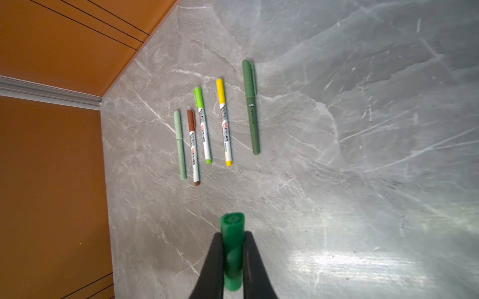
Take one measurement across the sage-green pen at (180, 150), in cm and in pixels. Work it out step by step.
Physical size ≈ 14.0 cm
Opposite edges: (176, 110), (183, 179)
Size in pixels = sqrt((183 - 176)^2 + (179 - 110)^2) = 69 px
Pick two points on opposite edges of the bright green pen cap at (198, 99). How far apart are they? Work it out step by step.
Physical size ≈ 3.9 cm
Opposite edges: (196, 87), (200, 108)
Size in pixels = sqrt((200 - 196)^2 + (108 - 87)^2) = 21 px
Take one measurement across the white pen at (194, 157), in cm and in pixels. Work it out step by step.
Physical size ≈ 14.1 cm
Opposite edges: (190, 110), (197, 185)
Size in pixels = sqrt((197 - 190)^2 + (185 - 110)^2) = 75 px
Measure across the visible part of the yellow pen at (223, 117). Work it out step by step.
Physical size ≈ 14.3 cm
Opposite edges: (219, 78), (229, 165)
Size in pixels = sqrt((229 - 219)^2 + (165 - 78)^2) = 88 px
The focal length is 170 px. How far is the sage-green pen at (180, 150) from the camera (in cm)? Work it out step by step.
Depth = focal length * physical size / size in pixels = 170 * 14.0 / 69 = 34.5 cm
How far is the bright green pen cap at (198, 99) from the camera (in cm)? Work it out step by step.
Depth = focal length * physical size / size in pixels = 170 * 3.9 / 21 = 31.6 cm
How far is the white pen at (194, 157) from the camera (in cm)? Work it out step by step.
Depth = focal length * physical size / size in pixels = 170 * 14.1 / 75 = 32.0 cm
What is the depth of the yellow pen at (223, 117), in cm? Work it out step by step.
Depth = focal length * physical size / size in pixels = 170 * 14.3 / 88 = 27.6 cm
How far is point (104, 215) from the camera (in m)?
0.625
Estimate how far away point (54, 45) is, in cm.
45.9
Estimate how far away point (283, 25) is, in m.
0.240
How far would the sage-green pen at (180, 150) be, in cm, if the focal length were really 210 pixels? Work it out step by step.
Depth = focal length * physical size / size in pixels = 210 * 14.0 / 69 = 42.6 cm
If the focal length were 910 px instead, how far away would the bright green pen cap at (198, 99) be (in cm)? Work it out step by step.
Depth = focal length * physical size / size in pixels = 910 * 3.9 / 21 = 169.0 cm
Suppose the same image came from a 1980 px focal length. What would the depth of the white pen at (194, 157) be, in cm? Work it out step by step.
Depth = focal length * physical size / size in pixels = 1980 * 14.1 / 75 = 372.2 cm
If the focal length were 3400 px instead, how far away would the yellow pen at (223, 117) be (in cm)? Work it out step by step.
Depth = focal length * physical size / size in pixels = 3400 * 14.3 / 88 = 552.5 cm
